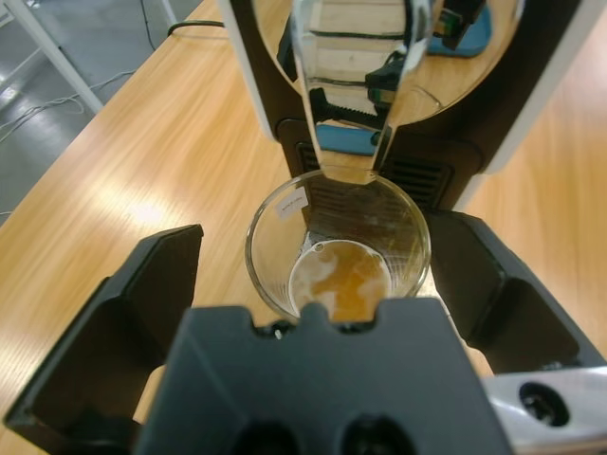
Q: distance from camera to point (579, 395)? Answer in inches. Return JSON.
A: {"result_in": 1.8}
Q: In three-dimensional space, how far apart are point (301, 78) and point (579, 395)? Answer in inches. Return JSON.
A: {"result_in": 3.2}
Q: In this image, which is closer: point (111, 232) or point (542, 76)? Return JSON.
A: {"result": "point (542, 76)"}
Q: What's the camera's distance to point (105, 243)? Answer in inches. Return JSON.
A: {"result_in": 10.2}
Q: Along the viewing direction, how far away is point (301, 78)? Answer in inches. Return JSON.
A: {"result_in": 2.6}
Q: Point (216, 110): how much farther than point (332, 62)? Answer in inches. Return JSON.
A: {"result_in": 10.5}
